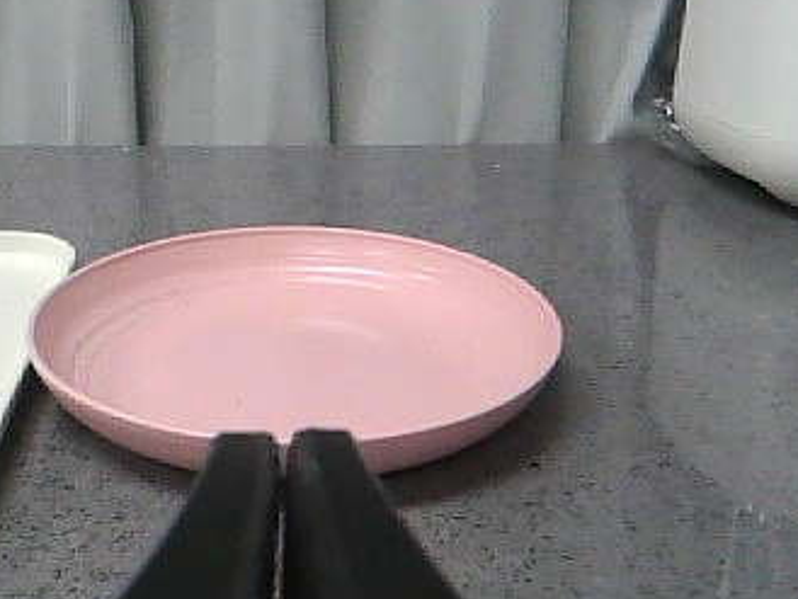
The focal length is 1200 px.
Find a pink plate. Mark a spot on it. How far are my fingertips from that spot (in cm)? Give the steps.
Where the fingertips would meet: at (289, 519), depth ≈ 12.0 cm
Pink plate: at (408, 343), depth ≈ 47.9 cm
Forward = object depth − fingertip depth = 47.9 − 12.0 = 35.9 cm
Right of the fingertips ≈ 4.8 cm
Down from the fingertips ≈ 1.9 cm
Straight-line distance = √(forward² + right² + down²) = √(35.9² + 4.8² + 1.9²) = 36.3 cm
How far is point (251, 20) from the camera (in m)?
0.789
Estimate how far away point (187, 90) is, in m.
0.812
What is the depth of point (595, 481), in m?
0.397
